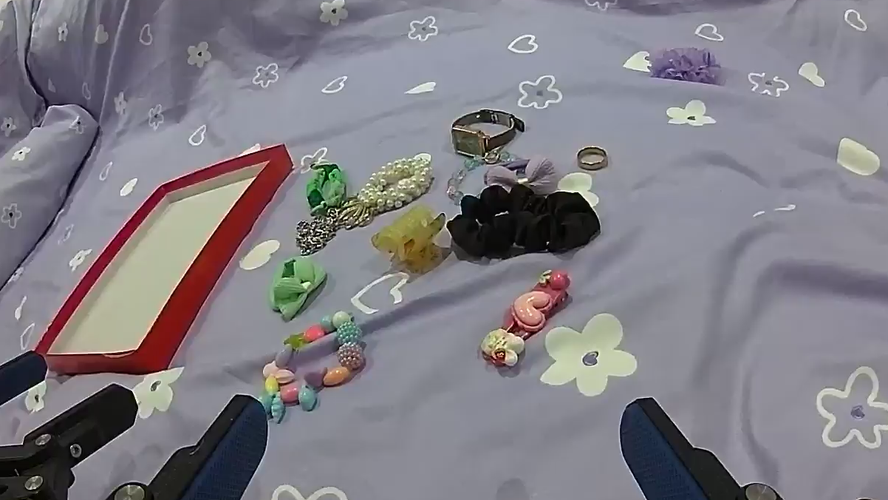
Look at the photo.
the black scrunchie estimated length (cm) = 9.3
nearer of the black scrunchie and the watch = black scrunchie
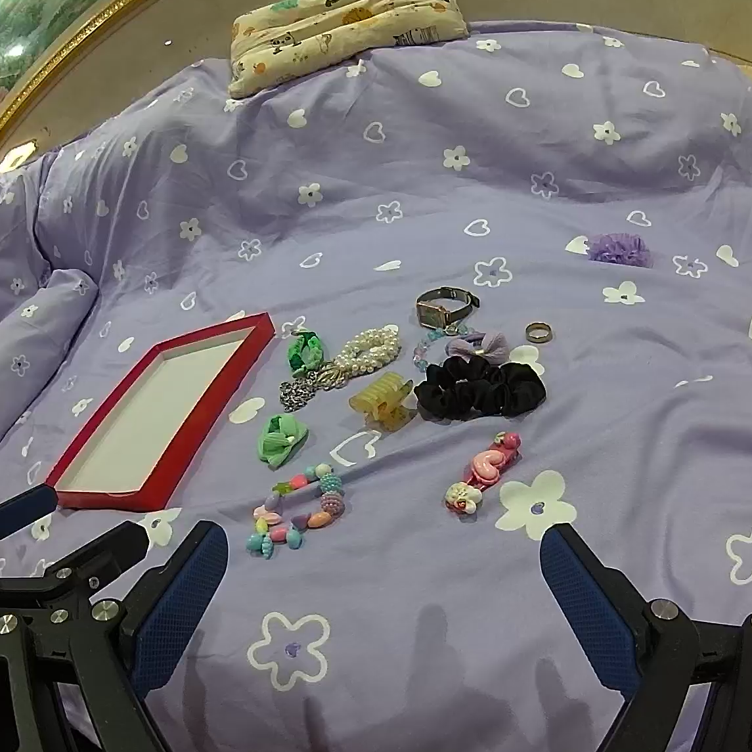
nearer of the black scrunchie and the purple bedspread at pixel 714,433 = purple bedspread
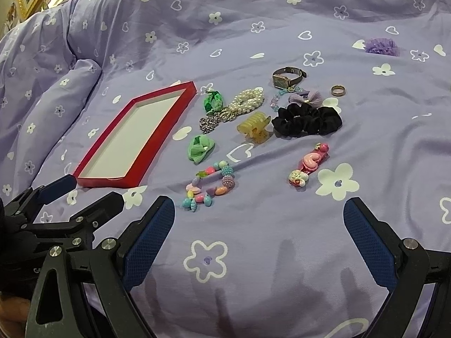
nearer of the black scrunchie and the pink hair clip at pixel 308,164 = pink hair clip
